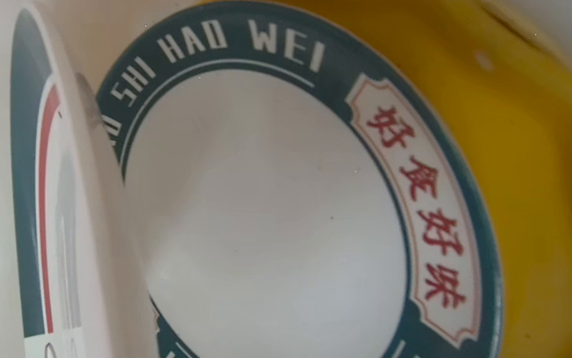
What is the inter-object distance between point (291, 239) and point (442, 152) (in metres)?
0.063

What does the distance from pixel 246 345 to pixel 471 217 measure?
107 millimetres

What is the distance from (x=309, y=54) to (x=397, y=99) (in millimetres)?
30

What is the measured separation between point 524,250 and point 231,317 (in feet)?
0.362

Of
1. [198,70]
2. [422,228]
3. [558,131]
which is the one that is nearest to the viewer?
[558,131]

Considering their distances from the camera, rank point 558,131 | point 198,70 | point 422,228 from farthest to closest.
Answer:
1. point 198,70
2. point 422,228
3. point 558,131

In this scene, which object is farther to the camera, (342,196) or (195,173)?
(195,173)

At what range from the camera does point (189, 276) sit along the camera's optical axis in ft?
0.680

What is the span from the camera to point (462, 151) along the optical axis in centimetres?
13.6

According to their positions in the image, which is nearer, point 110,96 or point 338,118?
point 338,118

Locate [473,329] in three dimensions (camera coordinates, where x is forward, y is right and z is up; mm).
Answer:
(147, 49, -40)

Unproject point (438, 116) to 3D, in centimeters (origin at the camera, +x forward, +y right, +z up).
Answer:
(13.6, 3.8, 1.5)

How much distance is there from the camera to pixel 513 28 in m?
0.133

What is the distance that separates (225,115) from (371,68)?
60mm

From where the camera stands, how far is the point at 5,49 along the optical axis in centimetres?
16.8

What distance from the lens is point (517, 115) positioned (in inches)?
5.31

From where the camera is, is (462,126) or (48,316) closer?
(462,126)

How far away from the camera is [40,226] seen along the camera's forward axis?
160 millimetres

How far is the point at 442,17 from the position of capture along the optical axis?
5.29 inches

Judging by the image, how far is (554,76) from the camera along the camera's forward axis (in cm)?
12.7

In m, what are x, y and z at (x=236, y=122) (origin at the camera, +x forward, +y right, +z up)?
(0.177, -0.020, 0.020)

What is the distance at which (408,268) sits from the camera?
158 mm

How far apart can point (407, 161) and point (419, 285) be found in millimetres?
37
